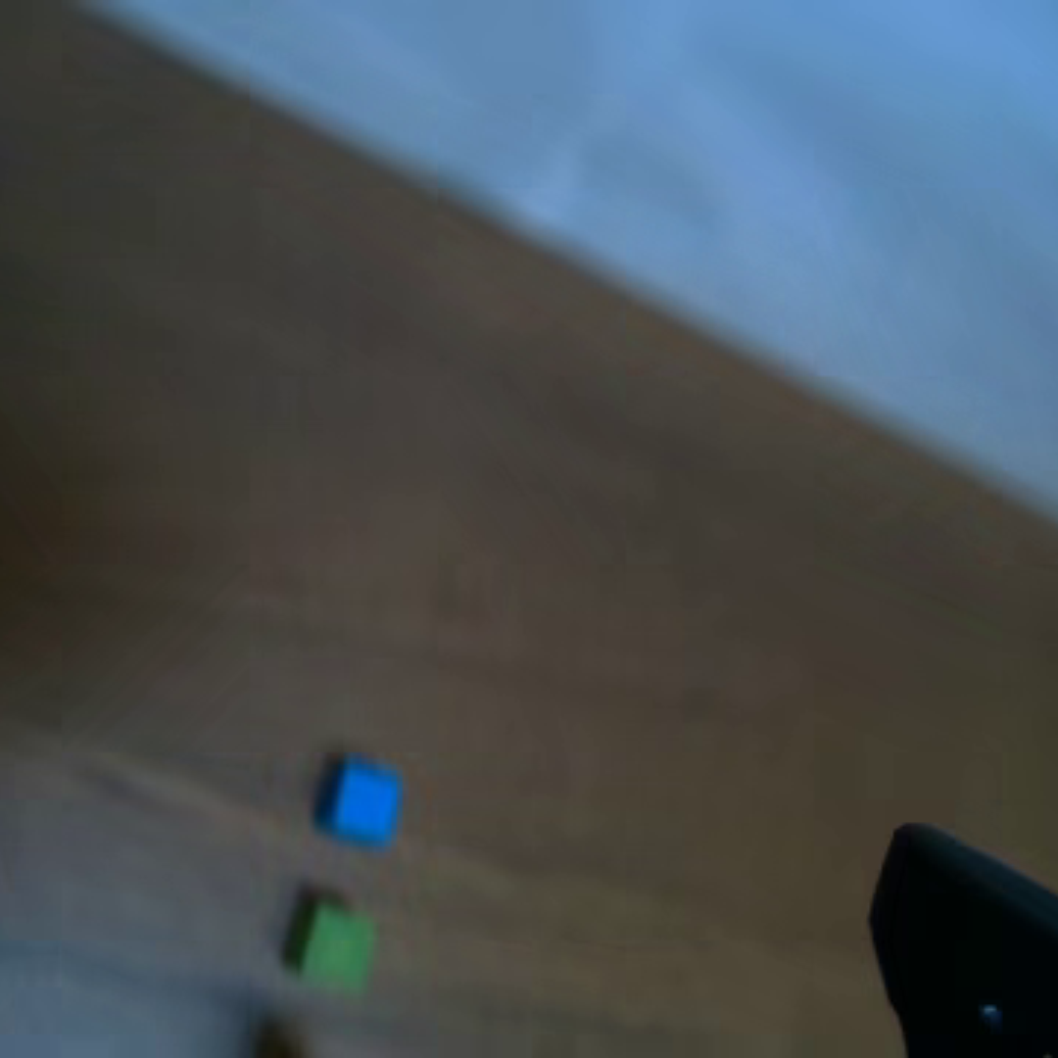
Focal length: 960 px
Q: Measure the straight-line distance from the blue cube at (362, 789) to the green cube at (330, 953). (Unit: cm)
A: 6.7 cm
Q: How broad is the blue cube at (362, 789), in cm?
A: 3.2 cm
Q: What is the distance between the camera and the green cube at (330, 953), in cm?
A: 38.8 cm
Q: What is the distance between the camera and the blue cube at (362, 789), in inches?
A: 16.4 in
